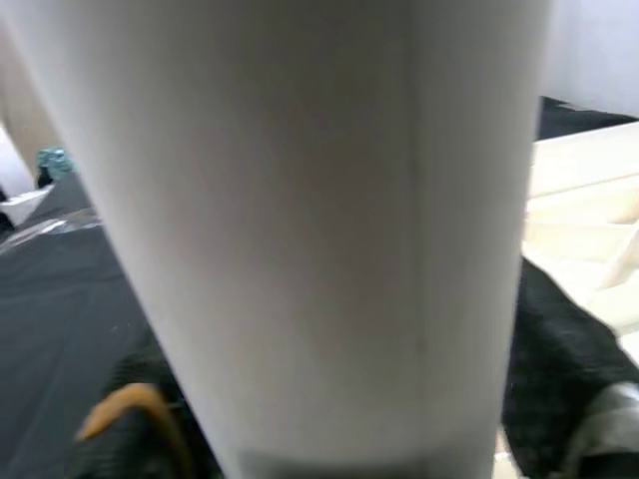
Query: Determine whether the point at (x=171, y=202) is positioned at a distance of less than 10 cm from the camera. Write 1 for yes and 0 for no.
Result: 1
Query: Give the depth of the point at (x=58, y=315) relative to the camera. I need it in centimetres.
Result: Looks like 33.0 cm.
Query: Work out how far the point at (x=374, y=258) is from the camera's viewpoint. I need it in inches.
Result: Close to 2.0 in.
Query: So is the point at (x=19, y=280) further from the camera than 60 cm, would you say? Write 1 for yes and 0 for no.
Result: 0
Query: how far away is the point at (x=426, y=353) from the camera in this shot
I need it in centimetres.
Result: Close to 5.8 cm.
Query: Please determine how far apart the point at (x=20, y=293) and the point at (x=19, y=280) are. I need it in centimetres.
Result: Roughly 2.6 cm.
